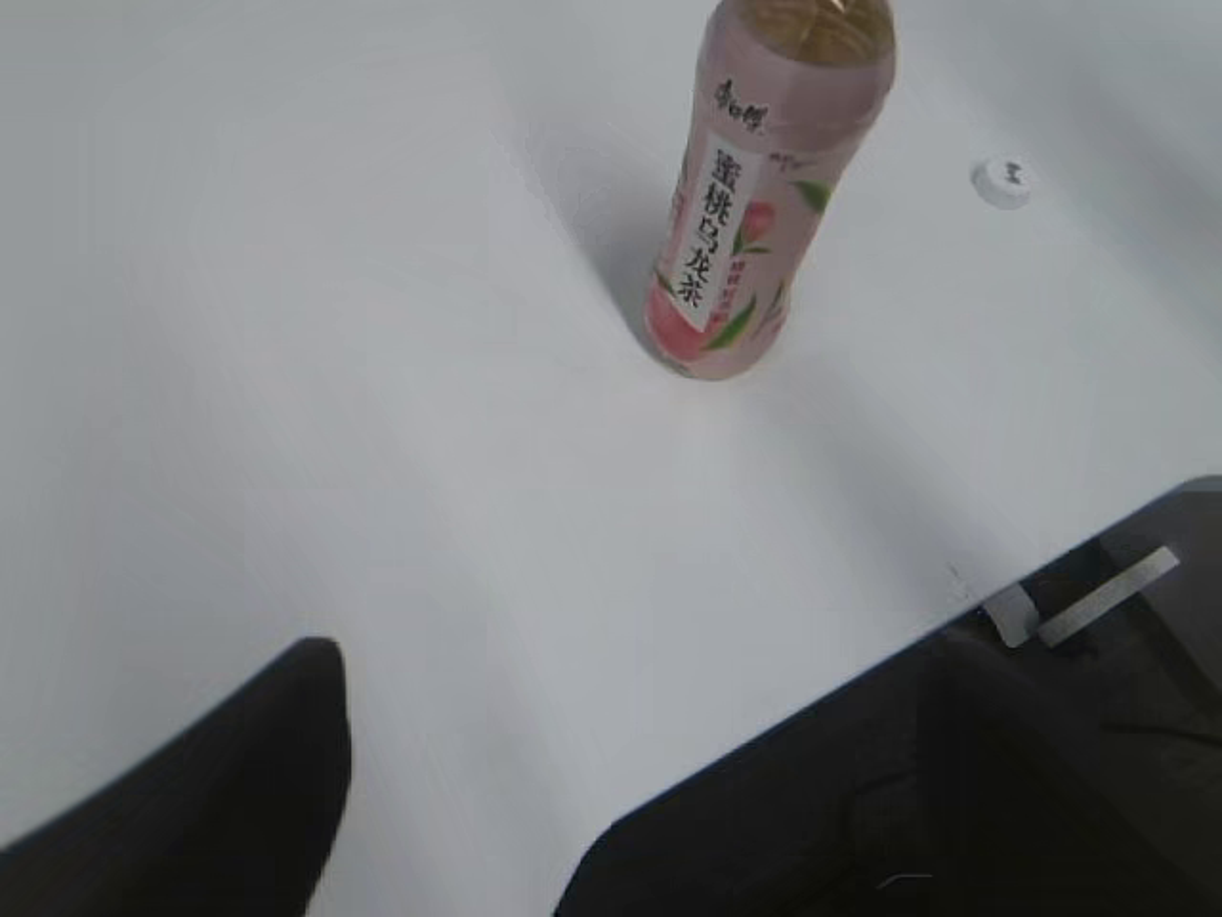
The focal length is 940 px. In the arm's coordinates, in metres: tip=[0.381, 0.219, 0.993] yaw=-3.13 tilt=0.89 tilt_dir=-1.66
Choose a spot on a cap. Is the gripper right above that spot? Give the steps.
Cap: at (999, 178)
Going straight down, the gripper lands at: (538, 866)
Offset right in the picture: about 0.220 m
Offset up in the picture: about 0.323 m
Picture right, in the arm's axes = (cos(yaw), sin(yaw)) = (cos(-3.13), sin(-3.13)) = (-1.000, -0.012)
Picture up, in the arm's axes = (-sin(yaw), cos(yaw)) = (0.012, -1.000)
Move = offset right * picture right + offset up * picture up = 0.220 * (-1.000, -0.012) + 0.323 * (0.012, -1.000) = (-0.216, -0.326) m
Target = tip + move = (0.381, 0.219) + (-0.216, -0.326) = (0.165, -0.107) m
Length of the move = sqrt((-0.216)^2 + (-0.326)^2) = 0.391 m
Lined up (within 0.02 m)? 0.391 >= 0.02, so no
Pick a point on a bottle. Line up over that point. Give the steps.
Bottle: at (753, 209)
Going straight down, the gripper lands at: (538, 866)
Offset right in the picture: about 0.059 m
Offset up in the picture: about 0.199 m
Picture right, in the arm's axes = (cos(yaw), sin(yaw)) = (cos(-3.13), sin(-3.13)) = (-1.000, -0.012)
Picture up, in the arm's axes = (-sin(yaw), cos(yaw)) = (0.012, -1.000)
Move = offset right * picture right + offset up * picture up = 0.059 * (-1.000, -0.012) + 0.199 * (0.012, -1.000) = (-0.057, -0.200) m
Target = tip + move = (0.381, 0.219) + (-0.057, -0.200) = (0.324, 0.019) m
Length of the move = sqrt((-0.057)^2 + (-0.200)^2) = 0.208 m
Lined up to begin with (within 0.02 m)? 0.208 >= 0.02, so no
